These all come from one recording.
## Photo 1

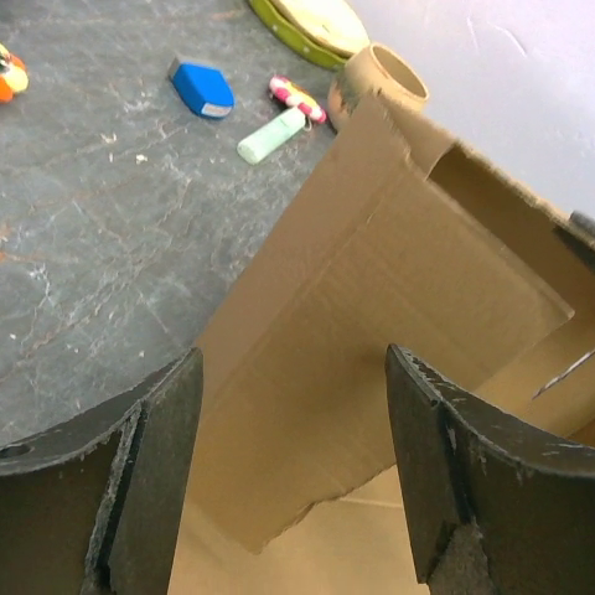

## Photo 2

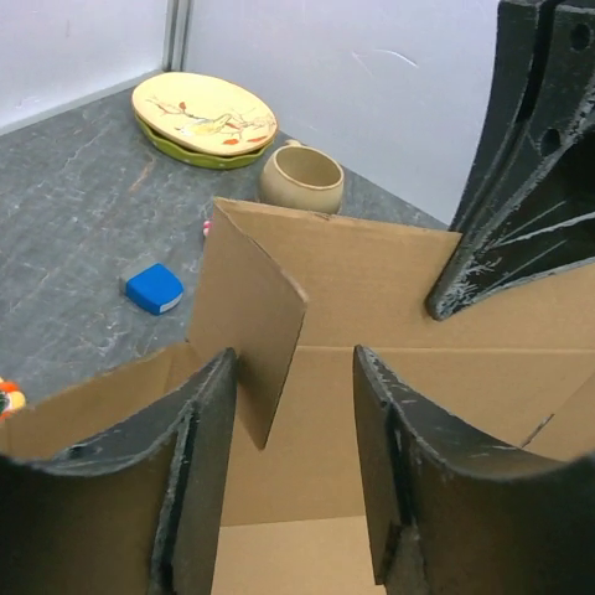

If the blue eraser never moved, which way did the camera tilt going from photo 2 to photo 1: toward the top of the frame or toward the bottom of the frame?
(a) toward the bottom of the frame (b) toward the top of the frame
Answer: a
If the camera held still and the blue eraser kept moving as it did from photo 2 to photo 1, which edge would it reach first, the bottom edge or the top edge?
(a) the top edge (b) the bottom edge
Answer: a
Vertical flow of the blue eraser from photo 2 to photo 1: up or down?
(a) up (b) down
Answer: a
